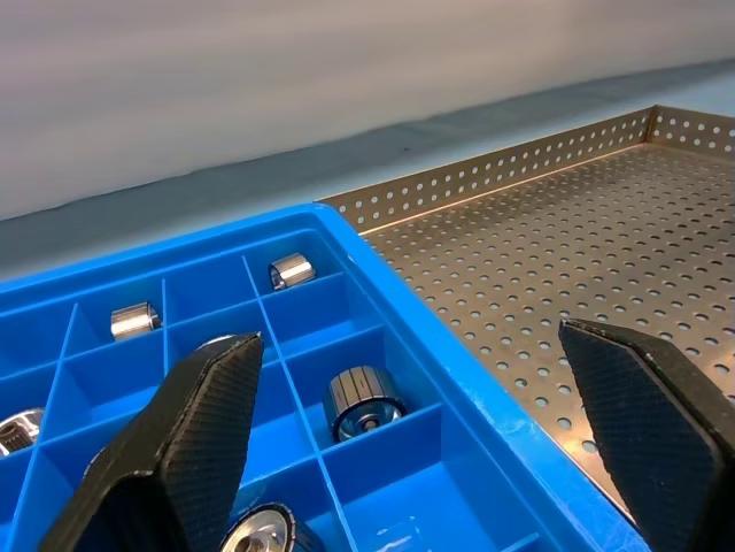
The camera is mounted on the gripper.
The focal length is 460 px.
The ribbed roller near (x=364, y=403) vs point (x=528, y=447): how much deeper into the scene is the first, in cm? 5 cm
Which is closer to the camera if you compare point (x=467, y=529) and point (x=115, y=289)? point (x=467, y=529)
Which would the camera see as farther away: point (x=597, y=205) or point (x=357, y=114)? point (x=357, y=114)
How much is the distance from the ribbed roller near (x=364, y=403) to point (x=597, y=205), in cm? 33 cm
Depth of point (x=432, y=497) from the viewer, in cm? 19 cm
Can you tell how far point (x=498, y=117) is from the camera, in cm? 66 cm
